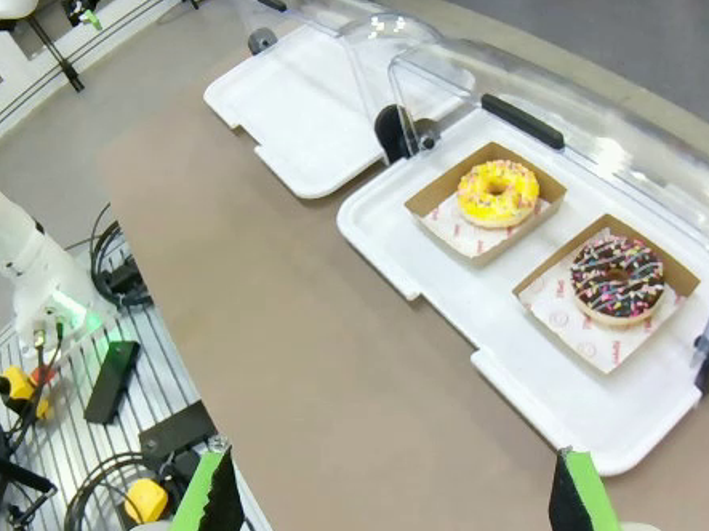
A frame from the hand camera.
Tell me the distance from the camera to the yellow donut. In inches, please. Round it. Write numbers in words.
Twenty-five inches.

I'm about to grab the yellow donut. How wide is it in inches? Round it. Write numbers in words.
Four inches.

Which one is closer to the lens, the cardboard box seen at (x=429, y=203) or the white tray seen at (x=615, y=415), in this image?
The white tray.

